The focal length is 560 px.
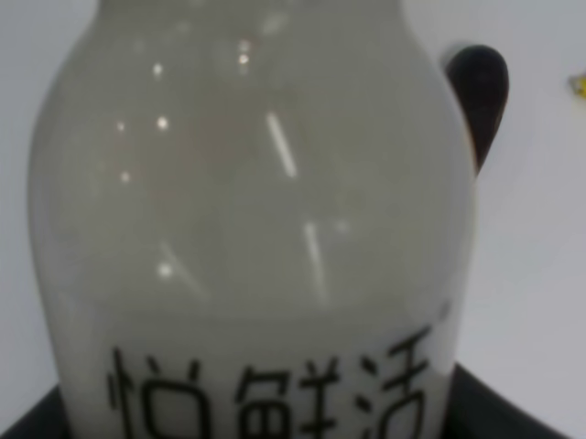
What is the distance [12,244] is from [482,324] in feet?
0.896

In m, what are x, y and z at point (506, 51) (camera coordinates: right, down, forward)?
(0.136, -0.117, 0.370)

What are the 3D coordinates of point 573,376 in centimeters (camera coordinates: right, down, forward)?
(15.9, 8.4, 32.8)

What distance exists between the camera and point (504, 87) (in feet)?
1.101

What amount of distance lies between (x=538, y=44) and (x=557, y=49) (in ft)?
0.042

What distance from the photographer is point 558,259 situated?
34.3 centimetres

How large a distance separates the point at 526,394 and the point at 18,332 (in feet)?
0.940

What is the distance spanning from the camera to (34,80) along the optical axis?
12.86 inches

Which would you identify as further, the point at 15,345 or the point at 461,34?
the point at 461,34

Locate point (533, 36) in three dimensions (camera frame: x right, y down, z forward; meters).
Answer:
(0.155, -0.129, 0.375)

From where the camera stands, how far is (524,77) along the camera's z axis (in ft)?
1.209

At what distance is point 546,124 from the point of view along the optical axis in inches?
14.27

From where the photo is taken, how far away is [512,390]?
32.4cm

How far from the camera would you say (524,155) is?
356mm

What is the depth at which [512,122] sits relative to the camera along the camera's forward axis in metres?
0.362

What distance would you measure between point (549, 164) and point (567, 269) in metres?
0.067

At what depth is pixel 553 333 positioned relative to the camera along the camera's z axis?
333 mm

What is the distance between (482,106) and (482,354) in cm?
14.4

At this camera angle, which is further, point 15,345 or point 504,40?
point 504,40

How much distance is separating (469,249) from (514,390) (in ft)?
0.275
